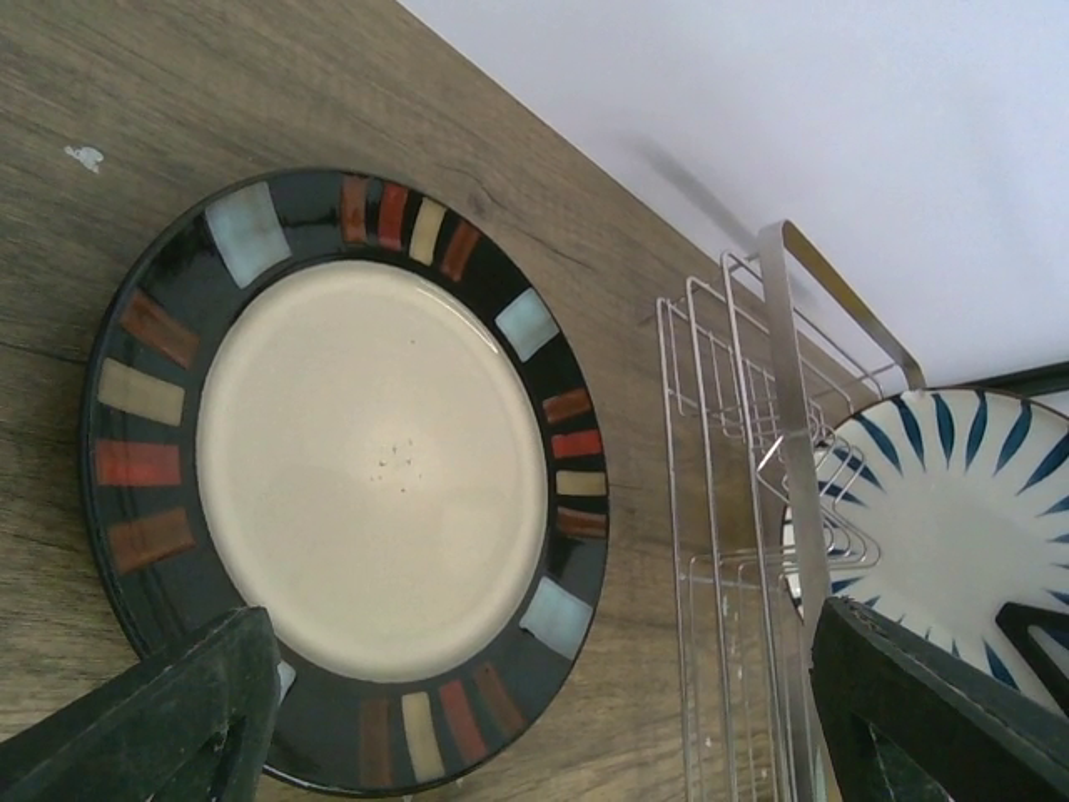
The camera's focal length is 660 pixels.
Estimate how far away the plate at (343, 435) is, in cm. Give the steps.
Physical span ≈ 21.3 cm
Edge pixels: (127, 276), (566, 675)
Apparent span = √((566 − 127)² + (675 − 276)²) = 593 px
Depth = focal length × physical span / apparent span = 660 × 21.3 / 593 = 23.7 cm
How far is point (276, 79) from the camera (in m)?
0.26
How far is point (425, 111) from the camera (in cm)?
32.8
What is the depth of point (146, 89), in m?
0.22
